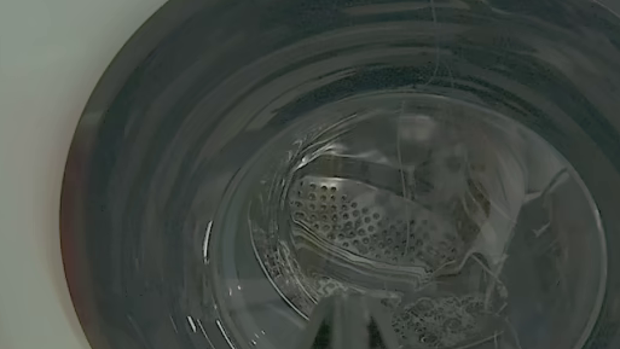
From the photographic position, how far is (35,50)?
421 millimetres

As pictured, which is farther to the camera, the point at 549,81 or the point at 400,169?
the point at 400,169

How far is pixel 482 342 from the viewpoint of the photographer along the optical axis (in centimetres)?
47.5

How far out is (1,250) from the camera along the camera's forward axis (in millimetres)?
484

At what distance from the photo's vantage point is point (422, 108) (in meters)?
0.41

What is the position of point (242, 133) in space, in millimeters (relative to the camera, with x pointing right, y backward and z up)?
(-45, -414, 26)

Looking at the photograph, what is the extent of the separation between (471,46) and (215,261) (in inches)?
9.54

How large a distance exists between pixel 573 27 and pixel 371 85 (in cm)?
12.2

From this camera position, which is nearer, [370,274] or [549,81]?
[549,81]

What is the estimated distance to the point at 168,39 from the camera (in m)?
0.38

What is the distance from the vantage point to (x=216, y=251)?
1.509 ft

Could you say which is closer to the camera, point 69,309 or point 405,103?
point 405,103

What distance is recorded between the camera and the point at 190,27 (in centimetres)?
37.3

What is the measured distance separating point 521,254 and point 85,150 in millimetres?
321

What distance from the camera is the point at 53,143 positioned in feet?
1.45

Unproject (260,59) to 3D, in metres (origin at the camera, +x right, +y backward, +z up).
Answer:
(-0.029, -0.383, 0.068)

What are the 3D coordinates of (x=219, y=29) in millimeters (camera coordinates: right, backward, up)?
(-52, -373, 83)

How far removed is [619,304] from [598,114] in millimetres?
142

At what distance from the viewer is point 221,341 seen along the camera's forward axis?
1.606 ft

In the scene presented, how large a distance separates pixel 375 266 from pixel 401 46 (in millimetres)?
187

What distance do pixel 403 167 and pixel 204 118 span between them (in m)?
0.15
